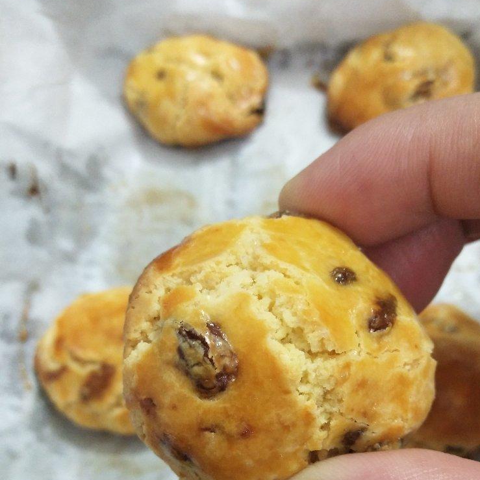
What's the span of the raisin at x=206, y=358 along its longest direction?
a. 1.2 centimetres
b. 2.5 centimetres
a
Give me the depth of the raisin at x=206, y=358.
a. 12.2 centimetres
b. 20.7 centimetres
a
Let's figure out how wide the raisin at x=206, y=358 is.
0.8 centimetres
